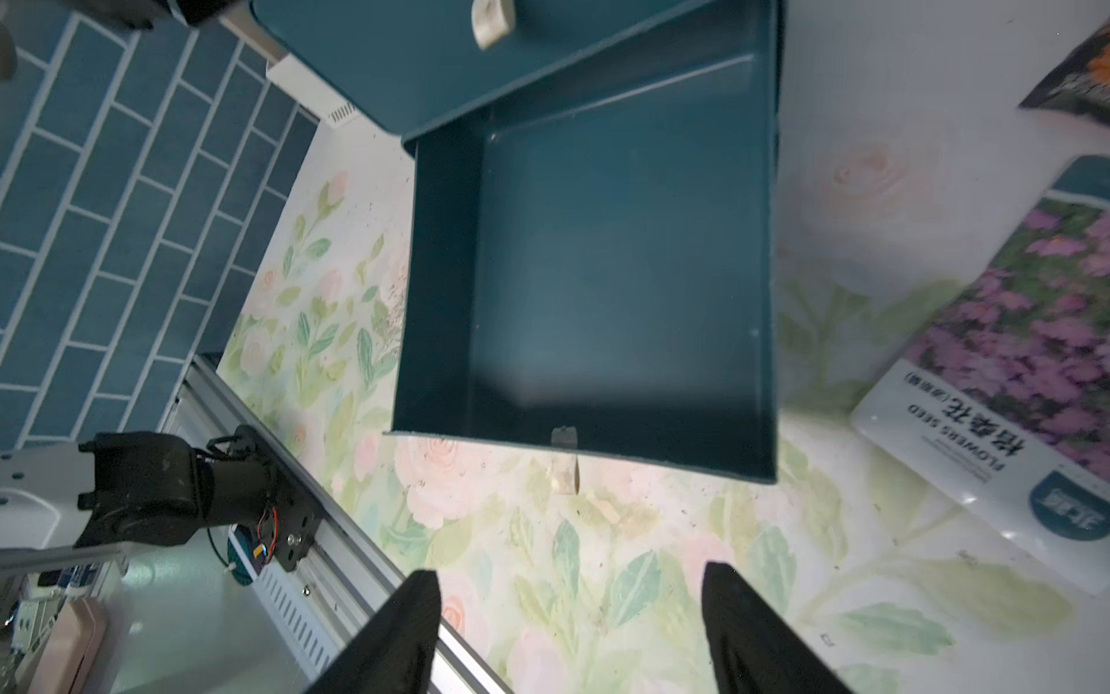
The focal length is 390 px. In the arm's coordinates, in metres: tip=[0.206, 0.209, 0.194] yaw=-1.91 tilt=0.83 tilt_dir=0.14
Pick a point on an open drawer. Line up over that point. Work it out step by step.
Open drawer: pixel (599, 270)
Spot straight below the gripper: (689, 512)
Error right in the image ~ -0.025 m
Error up in the image ~ 0.125 m
Image right, in the arm's axes = (cos(yaw), sin(yaw)) = (cos(-1.91), sin(-1.91)) = (-0.333, -0.943)
Image up, in the arm's axes = (-sin(yaw), cos(yaw)) = (0.943, -0.333)
Move = error right * image right + error up * image up = -0.025 * (-0.333, -0.943) + 0.125 * (0.943, -0.333) = (0.126, -0.018) m
Target = tip + move = (0.206, 0.209) + (0.126, -0.018) = (0.332, 0.191) m
Length of the move = sqrt(0.126**2 + (-0.018)**2) = 0.127 m
Lined up to begin with (within 0.02 m)? 0.127 >= 0.02, so no
